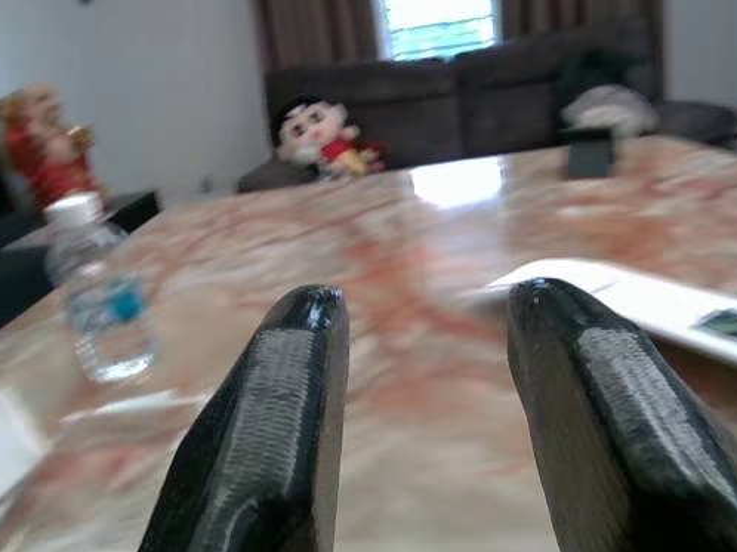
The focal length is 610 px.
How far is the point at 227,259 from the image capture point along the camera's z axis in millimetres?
696

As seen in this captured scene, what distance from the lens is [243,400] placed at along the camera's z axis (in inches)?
2.57

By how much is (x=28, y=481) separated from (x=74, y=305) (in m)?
0.126

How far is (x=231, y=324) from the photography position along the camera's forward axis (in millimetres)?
518

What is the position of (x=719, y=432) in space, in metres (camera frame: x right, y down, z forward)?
(0.035, 0.016, 0.060)

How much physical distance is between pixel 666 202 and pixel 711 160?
208mm

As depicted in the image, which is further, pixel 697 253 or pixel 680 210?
pixel 680 210

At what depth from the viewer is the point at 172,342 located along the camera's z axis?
50.1 cm

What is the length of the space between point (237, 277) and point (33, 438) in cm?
30.7

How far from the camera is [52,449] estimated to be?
0.378 m

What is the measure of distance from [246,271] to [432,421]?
1.172ft

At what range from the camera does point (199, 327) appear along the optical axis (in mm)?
523

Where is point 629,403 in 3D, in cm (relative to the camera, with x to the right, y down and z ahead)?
(2.7, 1.3, 6.2)

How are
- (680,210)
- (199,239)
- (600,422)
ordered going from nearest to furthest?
(600,422)
(680,210)
(199,239)

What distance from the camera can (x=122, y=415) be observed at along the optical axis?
15.56 inches

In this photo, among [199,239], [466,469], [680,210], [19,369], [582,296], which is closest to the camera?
[582,296]

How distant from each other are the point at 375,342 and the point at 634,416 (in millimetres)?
384

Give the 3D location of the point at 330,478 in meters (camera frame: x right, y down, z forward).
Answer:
(-0.004, 0.023, 0.070)

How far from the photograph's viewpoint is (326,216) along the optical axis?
2.655ft

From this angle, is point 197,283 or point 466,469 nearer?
point 466,469

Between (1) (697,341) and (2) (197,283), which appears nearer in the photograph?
(1) (697,341)

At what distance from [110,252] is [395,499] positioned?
10.87 inches

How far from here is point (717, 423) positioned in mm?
61
